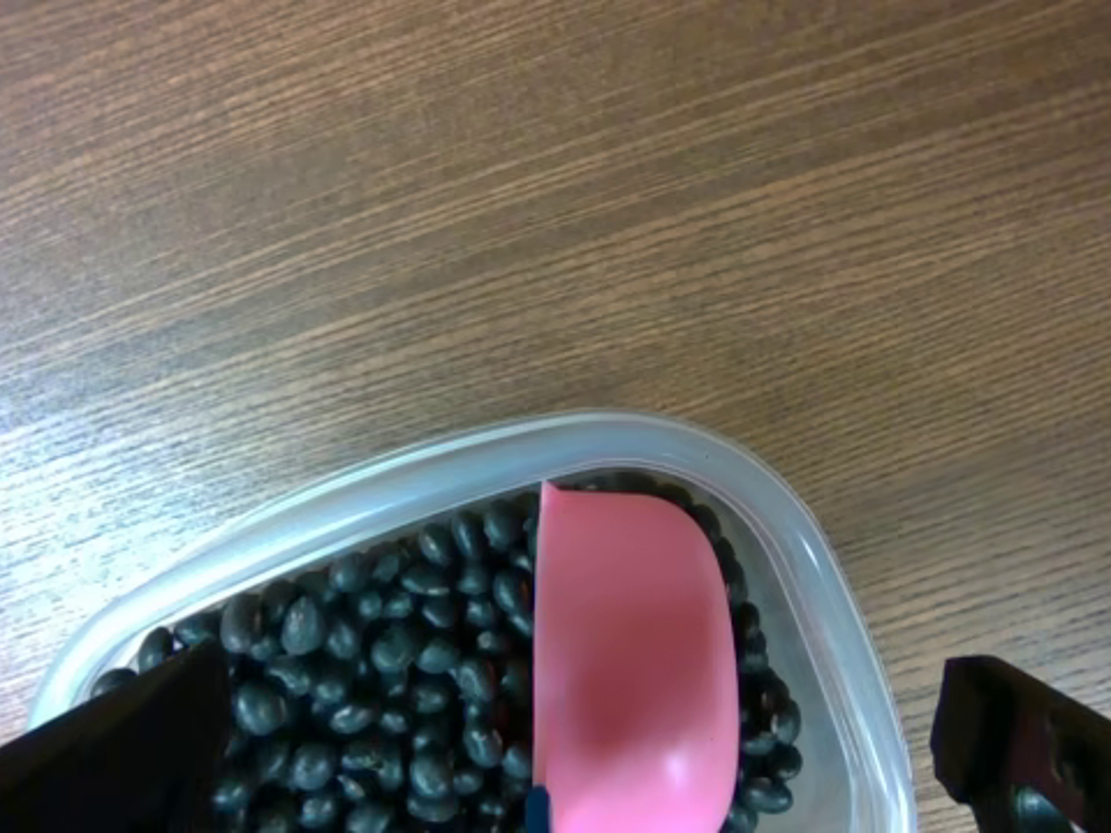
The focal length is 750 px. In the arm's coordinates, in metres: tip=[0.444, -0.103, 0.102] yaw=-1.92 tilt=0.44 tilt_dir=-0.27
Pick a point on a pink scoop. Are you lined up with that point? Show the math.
Pink scoop: pixel (635, 649)
Spot straight below the gripper: (602, 614)
Gap right in the image ≈ 0.006 m
Gap up in the image ≈ -0.006 m
Image right, in the arm's axes = (cos(yaw), sin(yaw)) = (cos(-1.92), sin(-1.92)) = (-0.342, -0.940)
Image up, in the arm's axes = (-sin(yaw), cos(yaw)) = (0.940, -0.342)
Move = gap right * image right + gap up * image up = 0.006 * (-0.342, -0.940) + (-0.006) * (0.940, -0.342) = (-0.008, -0.004) m
Target = tip + move = (0.444, -0.103) + (-0.008, -0.004) = (0.436, -0.107) m
Distance to move = sqrt((-0.008)^2 + (-0.004)^2) = 0.009 m
Lined up (within 0.02 m)? 0.009 < 0.02, so yes
